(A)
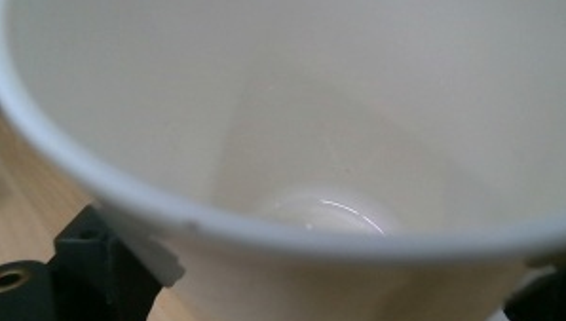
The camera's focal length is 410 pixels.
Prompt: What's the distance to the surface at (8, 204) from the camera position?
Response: Estimated at 257mm.

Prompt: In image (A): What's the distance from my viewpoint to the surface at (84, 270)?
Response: 67mm or so.

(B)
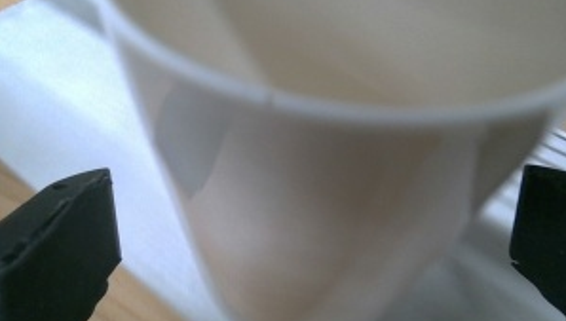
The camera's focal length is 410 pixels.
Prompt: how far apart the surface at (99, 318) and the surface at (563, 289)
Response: About 132mm apart.

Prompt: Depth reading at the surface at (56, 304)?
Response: Depth: 64mm.

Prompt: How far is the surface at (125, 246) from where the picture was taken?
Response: 142mm or so.

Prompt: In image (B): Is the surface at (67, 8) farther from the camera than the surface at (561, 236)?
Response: Yes.

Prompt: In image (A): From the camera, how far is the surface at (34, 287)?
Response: Somewhere near 61mm.

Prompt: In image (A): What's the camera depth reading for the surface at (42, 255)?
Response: Estimated at 235mm.

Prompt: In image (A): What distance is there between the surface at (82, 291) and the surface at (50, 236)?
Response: Roughly 206mm in a straight line.

